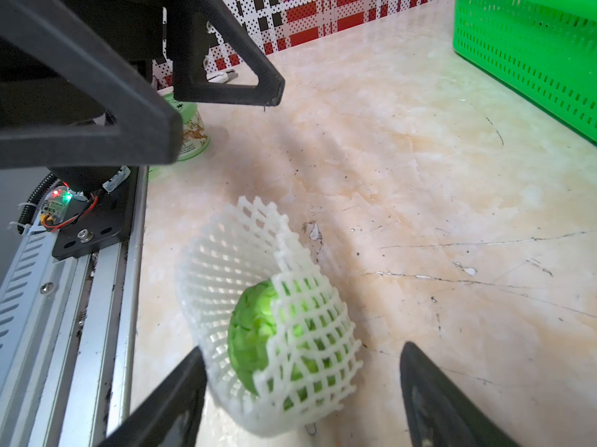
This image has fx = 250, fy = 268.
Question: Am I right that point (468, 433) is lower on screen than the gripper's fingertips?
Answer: Yes.

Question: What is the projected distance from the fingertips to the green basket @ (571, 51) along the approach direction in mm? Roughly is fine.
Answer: 197 millimetres.

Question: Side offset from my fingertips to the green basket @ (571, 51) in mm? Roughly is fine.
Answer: Right by 237 millimetres.

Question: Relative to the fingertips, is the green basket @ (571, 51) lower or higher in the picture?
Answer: Higher.

